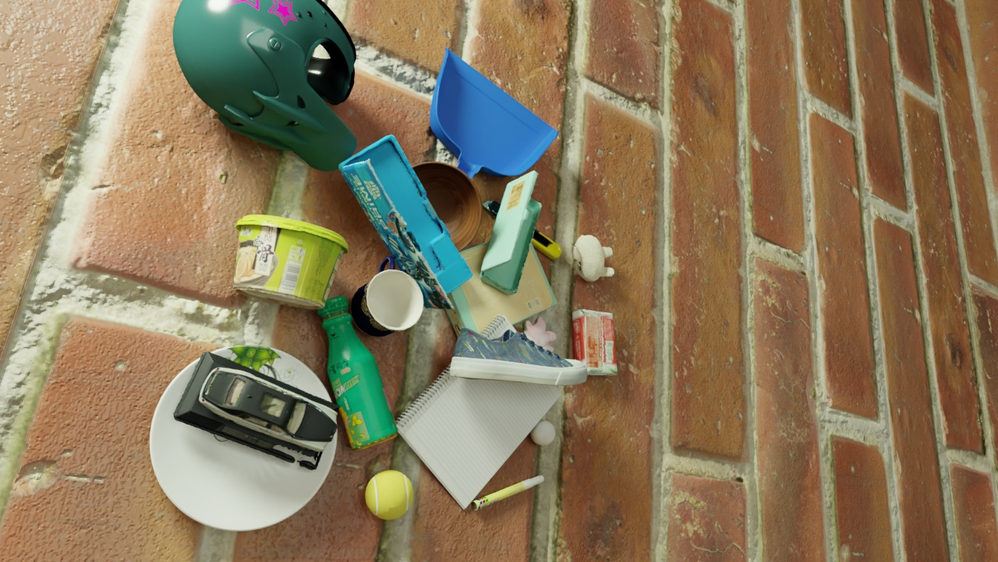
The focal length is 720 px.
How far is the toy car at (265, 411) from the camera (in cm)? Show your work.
Endpoints: (188, 381), (333, 439)
True size ≈ 19.3 cm
Size in pixels = √((333 - 188)² + (439 - 381)²) = 156 px
Distance = focal length · true size / size in pixels = 720 · 19.3 / 156 = 89.1 cm
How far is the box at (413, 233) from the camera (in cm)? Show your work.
Endpoints: (362, 149), (452, 306)
True size ≈ 25.5 cm
Size in pixels = √((452 - 362)² + (306 - 149)²) = 181 px
Distance = focal length · true size / size in pixels = 720 · 25.5 / 181 = 101.4 cm
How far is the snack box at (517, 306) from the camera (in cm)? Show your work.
Endpoints: (449, 295), (554, 295)
True size ≈ 17.2 cm
Size in pixels = 554 - 449 = 105 px
Distance = focal length · true size / size in pixels = 720 · 17.2 / 105 = 117.9 cm
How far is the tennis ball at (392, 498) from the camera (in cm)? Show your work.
Endpoints: (389, 469), (389, 520)
True size ≈ 6.9 cm
Size in pixels = 520 - 469 = 51 px
Distance = focal length · true size / size in pixels = 720 · 6.9 / 51 = 97.4 cm
